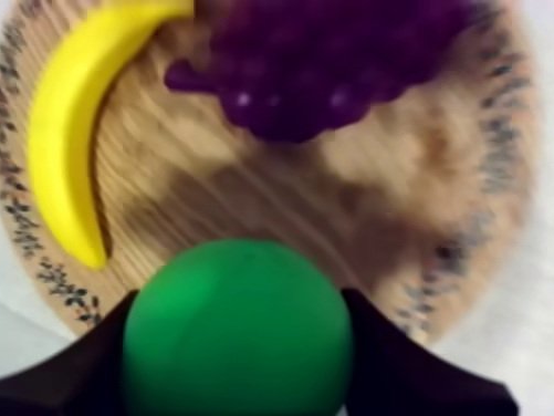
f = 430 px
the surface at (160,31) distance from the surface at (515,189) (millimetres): 190
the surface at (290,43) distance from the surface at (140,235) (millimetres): 132
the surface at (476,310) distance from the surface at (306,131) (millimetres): 131
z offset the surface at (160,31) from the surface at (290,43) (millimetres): 55
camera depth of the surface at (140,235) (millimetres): 223
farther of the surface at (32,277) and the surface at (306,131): surface at (32,277)
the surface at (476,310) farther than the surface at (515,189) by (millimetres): 27
